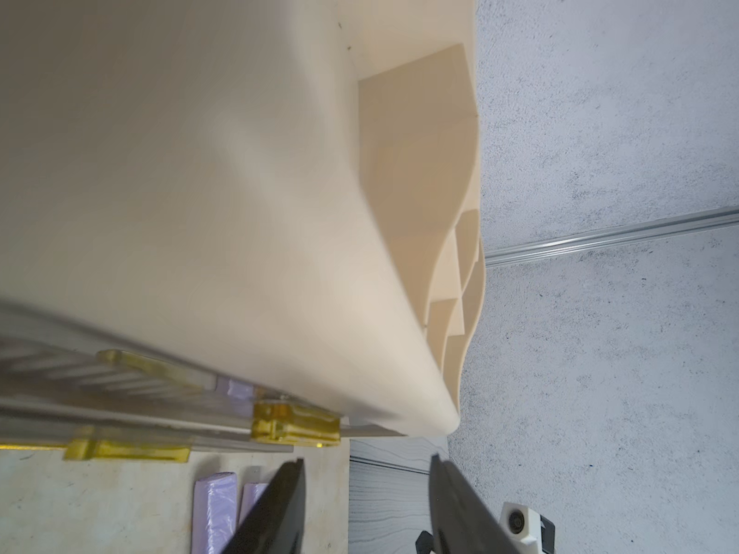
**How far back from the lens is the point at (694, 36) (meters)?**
0.419 m

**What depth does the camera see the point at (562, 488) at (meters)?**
0.568 m

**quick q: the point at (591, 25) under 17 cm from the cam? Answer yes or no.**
No

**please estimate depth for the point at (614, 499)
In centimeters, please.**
54.3 cm

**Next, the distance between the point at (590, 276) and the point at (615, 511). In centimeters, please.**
42.4 cm

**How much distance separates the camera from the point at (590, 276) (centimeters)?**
71.2 cm

